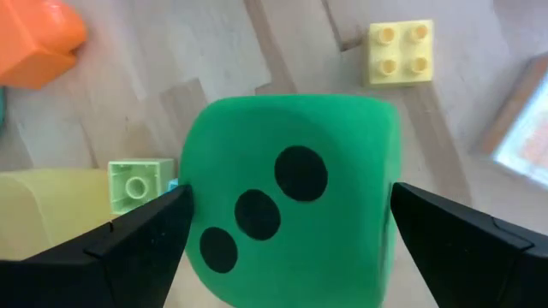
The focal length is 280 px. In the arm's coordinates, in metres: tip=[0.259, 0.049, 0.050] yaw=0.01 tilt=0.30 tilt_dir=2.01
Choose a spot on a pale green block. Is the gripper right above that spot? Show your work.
Pale green block: pixel (139, 176)
Where the gripper would land: (299, 200)
Offset right in the image ≈ -0.094 m
Offset up in the image ≈ 0.000 m
Image right, in the arm's axes = (cos(yaw), sin(yaw)) = (cos(0.01), sin(0.01)) = (1.000, 0.010)
Image up, in the arm's axes = (-sin(yaw), cos(yaw)) = (-0.010, 1.000)
Move = offset right · image right + offset up · image up = -0.094 · (1.000, 0.010) + 0.000 · (-0.010, 1.000) = (-0.094, -0.001) m
New position = tip + move = (0.259, 0.049) + (-0.094, -0.001) = (0.165, 0.048) m
Length of the move = √((-0.094)² + (-0.001)²) = 0.094 m
Lined up (within 0.02 m)? 0.094 ≥ 0.02, so no
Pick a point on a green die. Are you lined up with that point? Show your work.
Green die: pixel (289, 161)
Where the gripper would land: (299, 200)
Offset right in the image ≈ -0.003 m
Offset up in the image ≈ 0.018 m
Image right, in the arm's axes = (cos(yaw), sin(yaw)) = (cos(0.01), sin(0.01)) = (1.000, 0.010)
Image up, in the arm's axes = (-sin(yaw), cos(yaw)) = (-0.010, 1.000)
Move = offset right · image right + offset up · image up = -0.003 · (1.000, 0.010) + 0.018 · (-0.010, 1.000) = (-0.003, 0.018) m
New position = tip + move = (0.259, 0.049) + (-0.003, 0.018) = (0.256, 0.067) m
Length of the move = √((-0.003)² + 0.018²) = 0.018 m
Lined up (within 0.02 m)? 0.018 < 0.02, so yes
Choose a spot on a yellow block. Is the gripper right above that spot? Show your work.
Yellow block: pixel (398, 55)
Where the gripper would land: (299, 200)
Offset right in the image ≈ 0.049 m
Offset up in the image ≈ 0.066 m
Image right, in the arm's axes = (cos(yaw), sin(yaw)) = (cos(0.01), sin(0.01)) = (1.000, 0.010)
Image up, in the arm's axes = (-sin(yaw), cos(yaw)) = (-0.010, 1.000)
Move = offset right · image right + offset up · image up = 0.049 · (1.000, 0.010) + 0.066 · (-0.010, 1.000) = (0.048, 0.066) m
New position = tip + move = (0.259, 0.049) + (0.048, 0.066) = (0.307, 0.115) m
Length of the move = √(0.048² + 0.066²) = 0.082 m
Lined up (within 0.02 m)? 0.082 ≥ 0.02, so no
